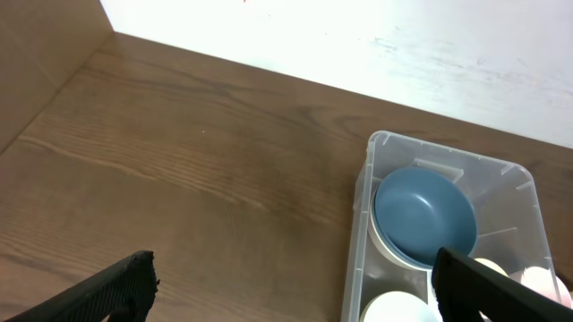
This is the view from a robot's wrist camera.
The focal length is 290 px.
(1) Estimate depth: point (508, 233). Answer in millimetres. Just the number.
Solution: 477
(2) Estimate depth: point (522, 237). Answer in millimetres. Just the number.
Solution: 447
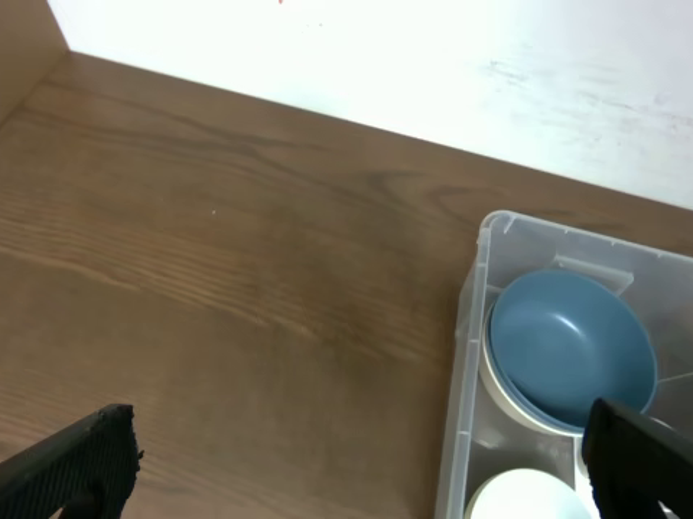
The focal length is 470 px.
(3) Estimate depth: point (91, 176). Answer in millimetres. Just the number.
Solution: 622
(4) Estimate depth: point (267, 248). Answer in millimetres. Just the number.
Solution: 593
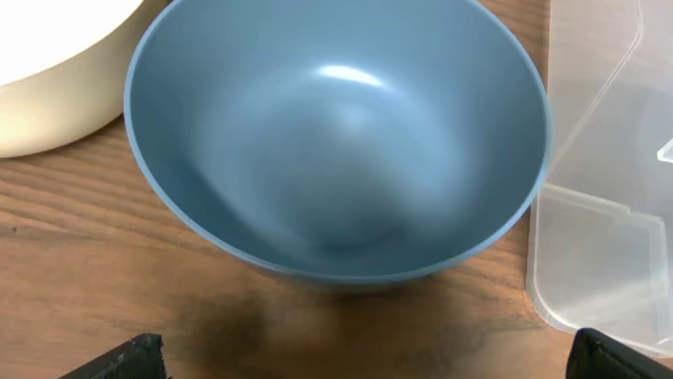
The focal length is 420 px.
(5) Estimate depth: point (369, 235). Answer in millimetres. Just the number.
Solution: 204
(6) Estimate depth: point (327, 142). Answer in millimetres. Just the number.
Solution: 230
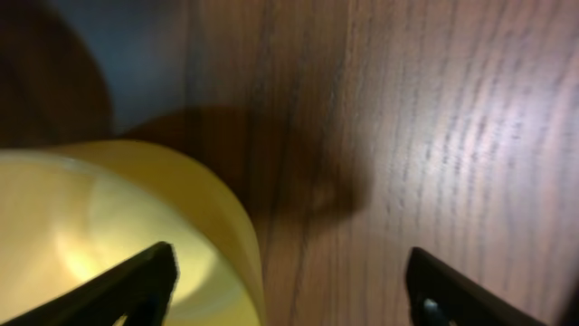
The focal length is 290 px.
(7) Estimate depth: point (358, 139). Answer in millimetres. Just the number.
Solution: 108
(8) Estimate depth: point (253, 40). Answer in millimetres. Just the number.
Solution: 99
